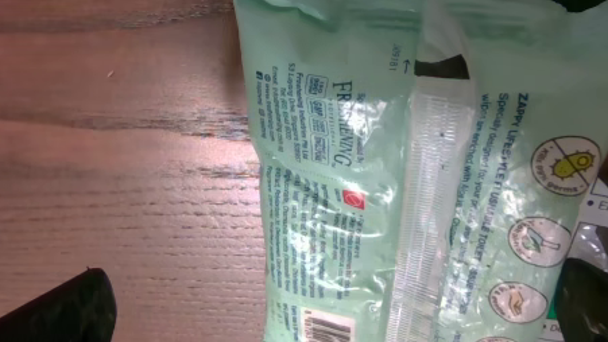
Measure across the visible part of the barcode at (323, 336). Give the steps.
True size ≈ 1.5 cm
Edge pixels: (302, 333), (351, 341)
Size in pixels = √((351 − 302)² + (341 − 333)²) = 50 px
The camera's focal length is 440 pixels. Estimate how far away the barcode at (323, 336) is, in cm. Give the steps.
Distance from the camera = focal length × true size ÷ size in pixels = 440 × 1.5 ÷ 50 = 13.2 cm
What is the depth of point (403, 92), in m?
0.085
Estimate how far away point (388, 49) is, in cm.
8.4
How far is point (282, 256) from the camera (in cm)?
11.8
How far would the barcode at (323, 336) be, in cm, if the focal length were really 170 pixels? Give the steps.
Distance from the camera = focal length × true size ÷ size in pixels = 170 × 1.5 ÷ 50 = 5.1 cm
